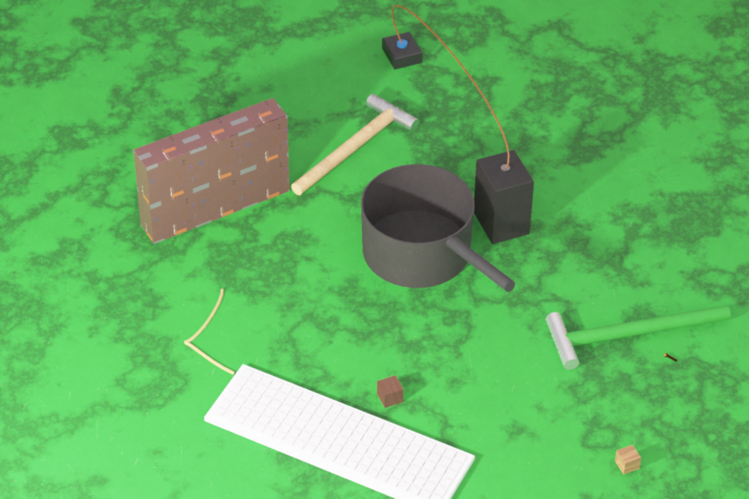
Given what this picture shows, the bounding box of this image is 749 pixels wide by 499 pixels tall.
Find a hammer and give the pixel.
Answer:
[357,140]

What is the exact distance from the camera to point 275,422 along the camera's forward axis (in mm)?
3555

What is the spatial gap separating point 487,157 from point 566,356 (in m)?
0.41

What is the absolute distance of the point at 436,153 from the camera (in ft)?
13.23

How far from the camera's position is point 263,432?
11.617ft

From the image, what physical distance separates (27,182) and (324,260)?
0.59 metres

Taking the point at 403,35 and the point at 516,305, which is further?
the point at 403,35

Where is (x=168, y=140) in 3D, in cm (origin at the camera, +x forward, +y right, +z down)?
(377.3, -36.2, -19.1)

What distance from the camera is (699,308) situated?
148.18 inches

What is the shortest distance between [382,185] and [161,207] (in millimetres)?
397

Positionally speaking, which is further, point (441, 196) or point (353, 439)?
point (441, 196)

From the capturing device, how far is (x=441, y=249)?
373.1 cm

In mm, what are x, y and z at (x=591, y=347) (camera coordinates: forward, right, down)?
(3699, 374, 169)

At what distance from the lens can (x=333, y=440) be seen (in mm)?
3531

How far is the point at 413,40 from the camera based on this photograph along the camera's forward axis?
4.21 metres

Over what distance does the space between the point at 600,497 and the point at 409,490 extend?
1.013 ft

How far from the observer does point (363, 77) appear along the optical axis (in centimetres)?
418.0
